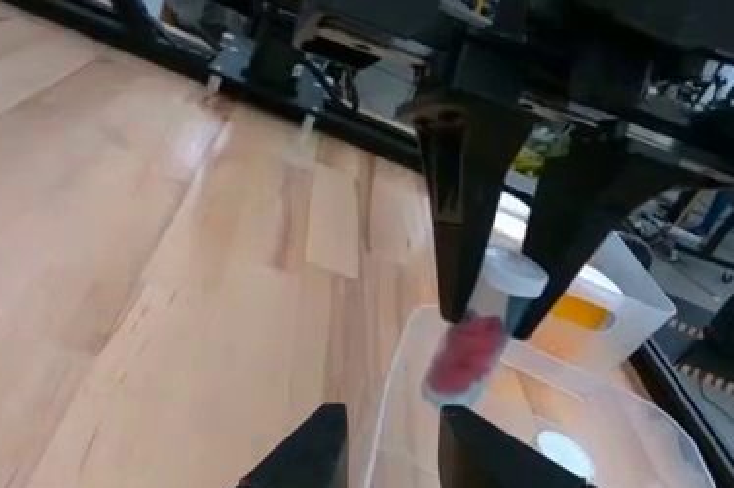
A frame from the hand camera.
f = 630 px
Lateral offset, tool tip to the white cap seen at (x=511, y=271)? Measure in inches. right: 1.9
how far forward must the claw go to be level with the white cap seen at (x=511, y=271)
Measure in inches. Just the number. 4.7
